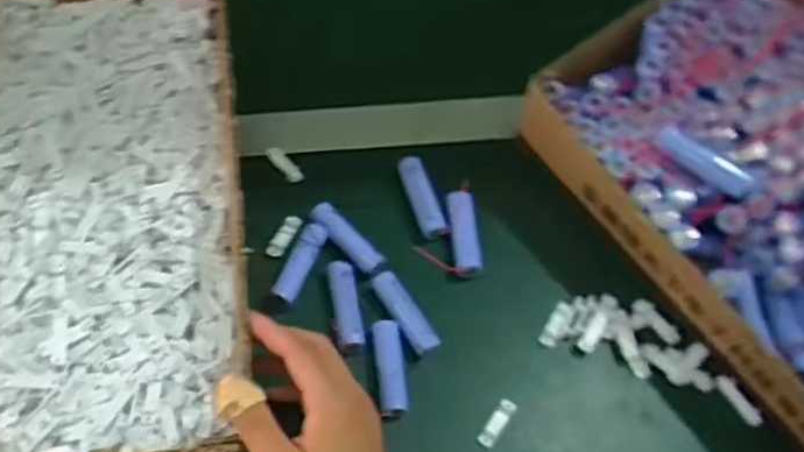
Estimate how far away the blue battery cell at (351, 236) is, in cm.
55.1
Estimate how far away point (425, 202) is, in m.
0.560
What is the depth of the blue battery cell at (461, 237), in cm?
56.0
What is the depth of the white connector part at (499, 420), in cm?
51.7
